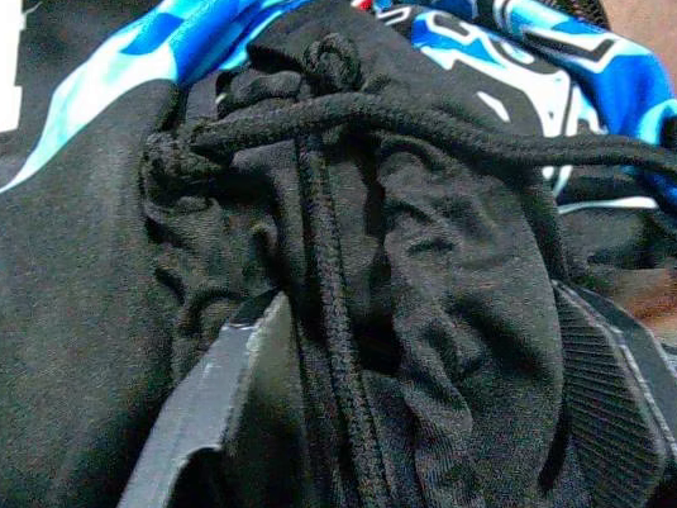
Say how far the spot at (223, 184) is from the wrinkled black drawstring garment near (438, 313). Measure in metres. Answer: 0.051 m.
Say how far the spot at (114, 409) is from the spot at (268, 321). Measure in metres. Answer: 0.028 m.
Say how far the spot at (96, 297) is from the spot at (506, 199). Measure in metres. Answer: 0.077 m.
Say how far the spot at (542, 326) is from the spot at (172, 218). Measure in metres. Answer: 0.072 m.
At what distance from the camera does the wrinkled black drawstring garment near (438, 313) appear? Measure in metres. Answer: 0.088 m.
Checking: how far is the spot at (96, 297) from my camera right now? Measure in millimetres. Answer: 94 mm.
